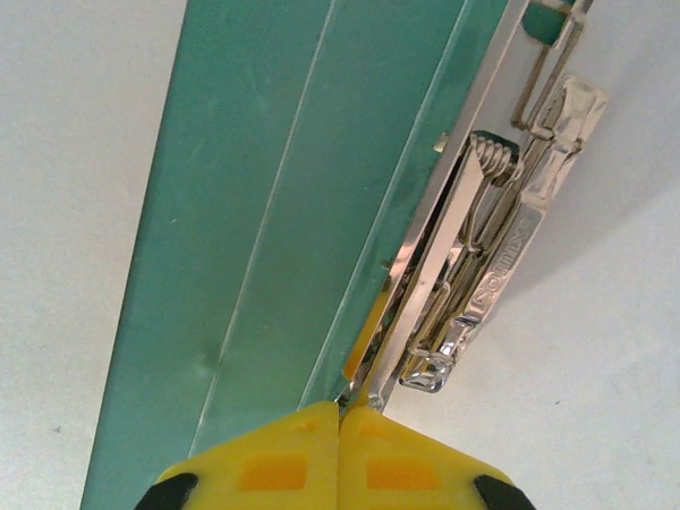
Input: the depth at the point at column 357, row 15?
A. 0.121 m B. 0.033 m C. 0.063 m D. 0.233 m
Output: C. 0.063 m
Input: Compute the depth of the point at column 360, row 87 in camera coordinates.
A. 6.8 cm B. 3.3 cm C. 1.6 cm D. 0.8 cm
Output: A. 6.8 cm
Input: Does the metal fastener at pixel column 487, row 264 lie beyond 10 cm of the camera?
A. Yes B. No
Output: B. No
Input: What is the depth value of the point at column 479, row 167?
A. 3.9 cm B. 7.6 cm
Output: B. 7.6 cm
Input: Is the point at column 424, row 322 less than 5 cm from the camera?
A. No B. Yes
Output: A. No
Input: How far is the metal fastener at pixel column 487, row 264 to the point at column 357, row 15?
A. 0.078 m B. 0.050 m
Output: B. 0.050 m
